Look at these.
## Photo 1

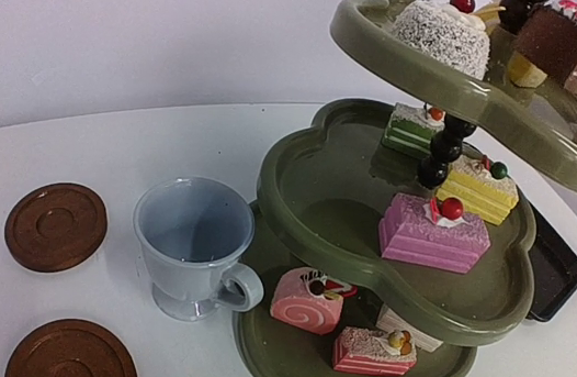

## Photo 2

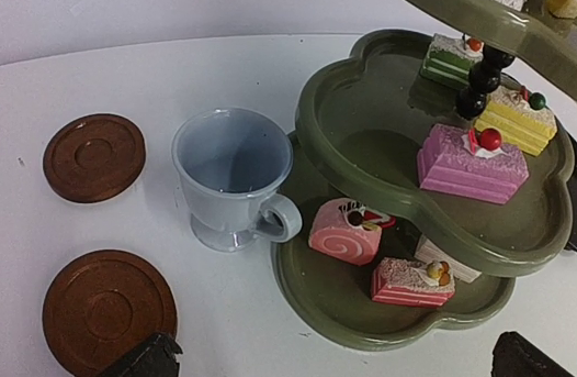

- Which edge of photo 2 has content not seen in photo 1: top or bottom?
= bottom
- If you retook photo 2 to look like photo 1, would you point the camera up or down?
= up
